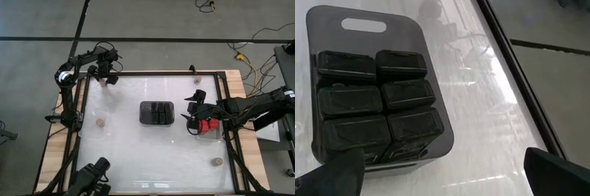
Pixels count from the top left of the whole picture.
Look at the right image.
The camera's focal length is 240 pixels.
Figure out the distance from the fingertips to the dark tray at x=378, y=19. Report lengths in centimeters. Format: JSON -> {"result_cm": 26.0}
